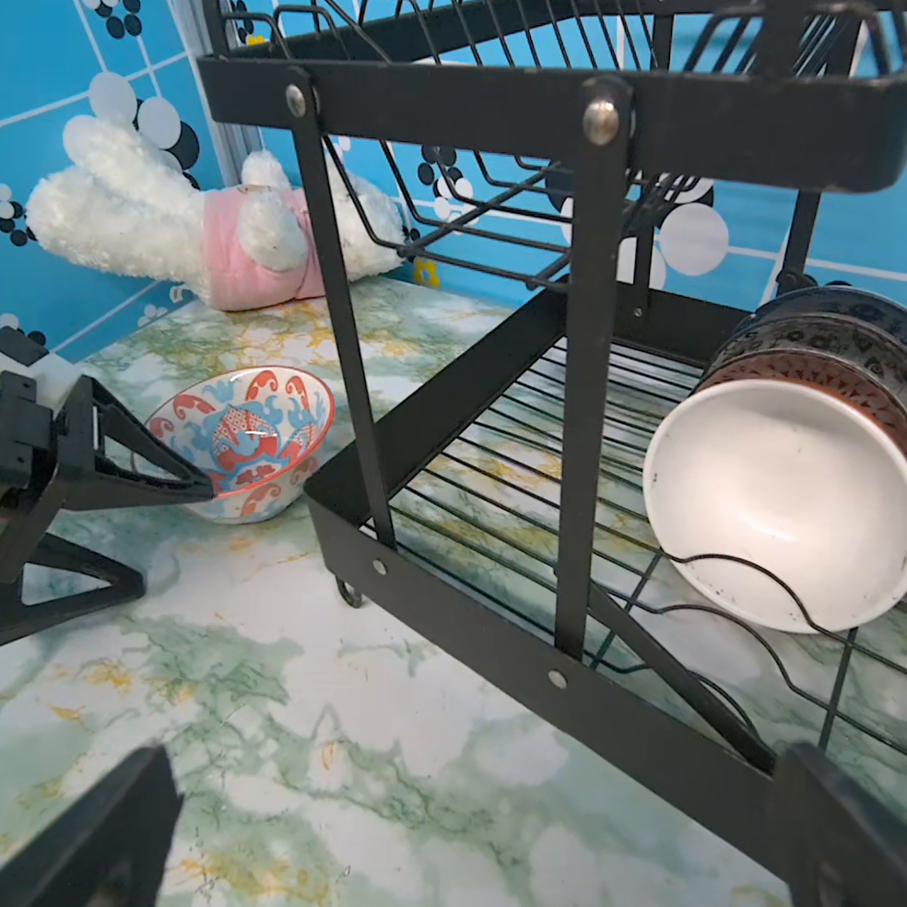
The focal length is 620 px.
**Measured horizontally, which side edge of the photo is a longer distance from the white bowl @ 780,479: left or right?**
Left.

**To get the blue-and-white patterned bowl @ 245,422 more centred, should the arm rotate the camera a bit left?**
Yes.

